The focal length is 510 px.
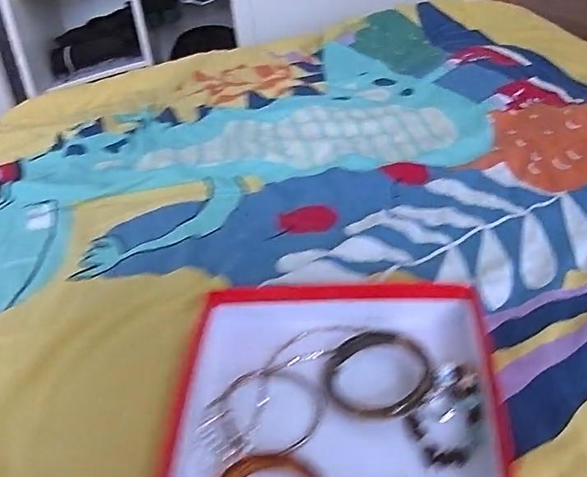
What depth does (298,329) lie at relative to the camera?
389 millimetres

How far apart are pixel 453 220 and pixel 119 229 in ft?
1.19

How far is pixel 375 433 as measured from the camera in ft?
1.02

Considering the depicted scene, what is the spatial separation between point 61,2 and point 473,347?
1993mm

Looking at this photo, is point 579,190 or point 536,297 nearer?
point 536,297

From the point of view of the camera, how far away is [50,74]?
61.30 inches

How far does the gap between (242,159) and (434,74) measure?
393mm

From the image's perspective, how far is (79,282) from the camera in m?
0.48

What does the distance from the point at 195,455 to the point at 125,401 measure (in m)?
0.08

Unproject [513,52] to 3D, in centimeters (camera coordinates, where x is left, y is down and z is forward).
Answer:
(-36.8, -33.8, 77.1)

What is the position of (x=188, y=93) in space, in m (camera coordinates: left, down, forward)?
(0.201, -0.296, 0.970)

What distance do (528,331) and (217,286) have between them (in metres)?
0.26

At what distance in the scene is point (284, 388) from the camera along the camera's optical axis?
348 mm

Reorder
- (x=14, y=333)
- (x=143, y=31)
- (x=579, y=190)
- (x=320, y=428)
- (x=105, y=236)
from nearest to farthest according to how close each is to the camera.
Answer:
(x=320, y=428) < (x=14, y=333) < (x=579, y=190) < (x=105, y=236) < (x=143, y=31)

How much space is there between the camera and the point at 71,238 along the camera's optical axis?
1.847 ft

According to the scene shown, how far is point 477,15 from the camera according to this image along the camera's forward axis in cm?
89.4

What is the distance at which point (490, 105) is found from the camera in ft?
2.24

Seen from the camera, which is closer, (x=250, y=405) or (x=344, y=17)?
(x=250, y=405)

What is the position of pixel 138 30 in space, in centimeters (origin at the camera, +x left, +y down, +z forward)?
(47.4, -69.4, 148.5)

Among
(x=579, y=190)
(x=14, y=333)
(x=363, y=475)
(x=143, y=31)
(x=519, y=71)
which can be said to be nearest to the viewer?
(x=363, y=475)

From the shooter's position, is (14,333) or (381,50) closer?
(14,333)

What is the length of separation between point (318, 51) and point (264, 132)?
17.13 inches

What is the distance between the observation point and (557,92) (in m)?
0.65
